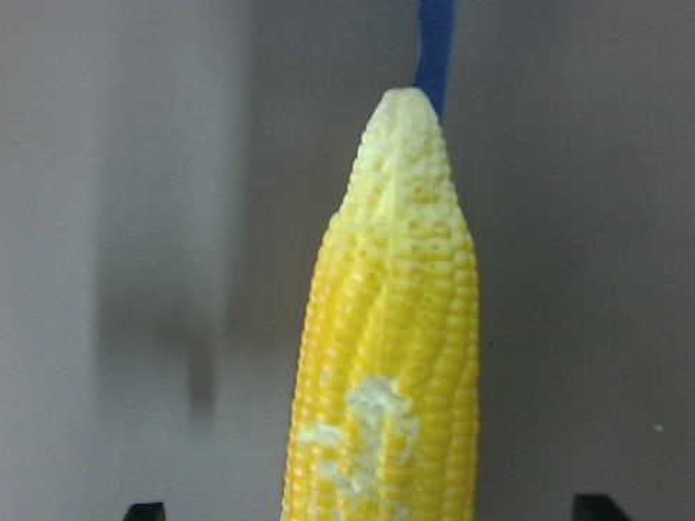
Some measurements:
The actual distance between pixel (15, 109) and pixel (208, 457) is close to 0.11 metres.
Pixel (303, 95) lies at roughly 0.18 metres from the camera.
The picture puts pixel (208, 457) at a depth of 0.19 metres.
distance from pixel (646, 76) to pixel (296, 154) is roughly 0.10 metres
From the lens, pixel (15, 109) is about 0.17 metres away.
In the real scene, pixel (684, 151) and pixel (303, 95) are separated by 0.10 metres, point to point.
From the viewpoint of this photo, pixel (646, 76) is 0.18 metres away.
